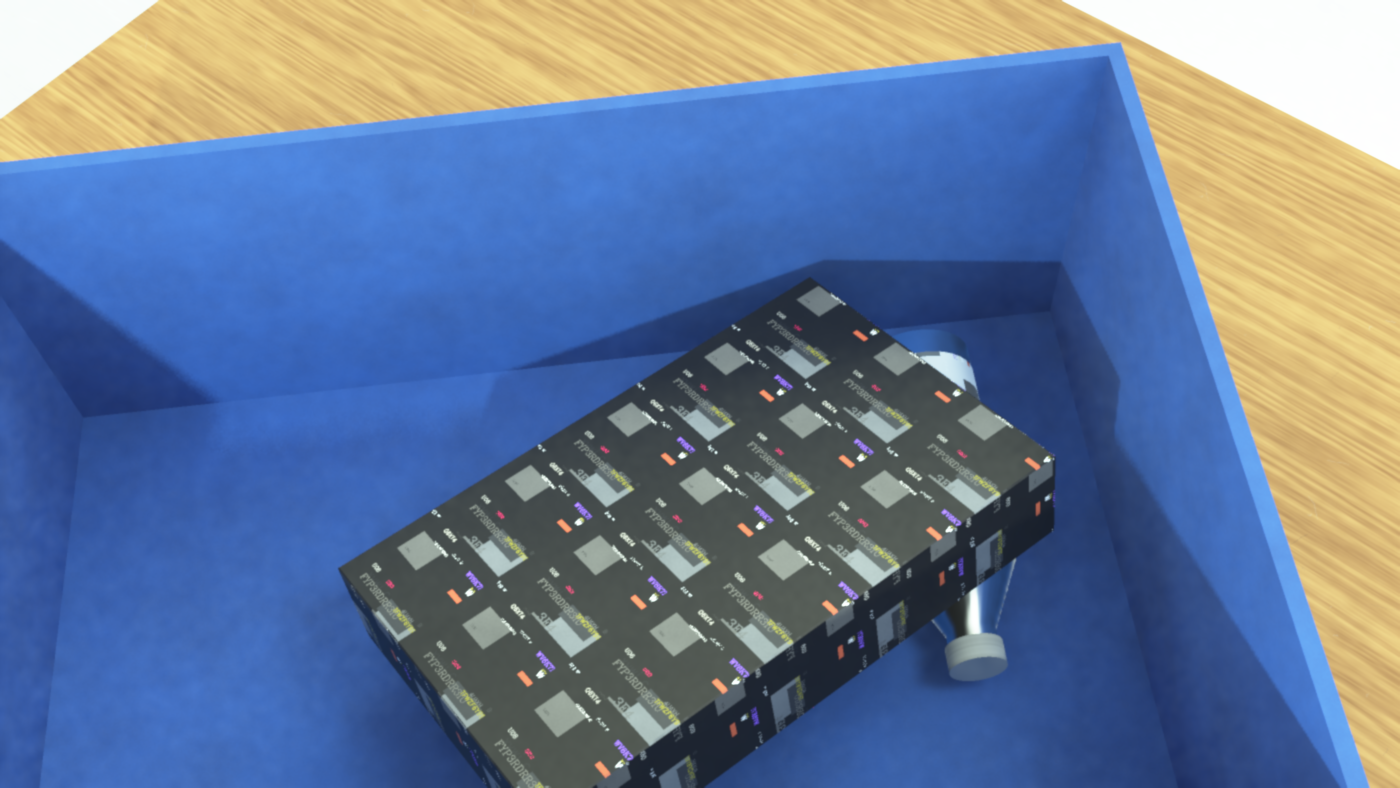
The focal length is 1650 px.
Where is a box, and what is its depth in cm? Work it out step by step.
Location: (702, 554)
Edge pixels: (440, 727), (974, 397)
Size in pixels = √((974 − 440)² + (727 − 397)²) = 628 px
Physical size ≈ 30.8 cm
Distance from the camera = focal length × physical size / size in pixels = 1650 × 30.8 / 628 = 80.9 cm
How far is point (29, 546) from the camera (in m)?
0.89
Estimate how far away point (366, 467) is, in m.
0.96
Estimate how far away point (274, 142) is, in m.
0.81
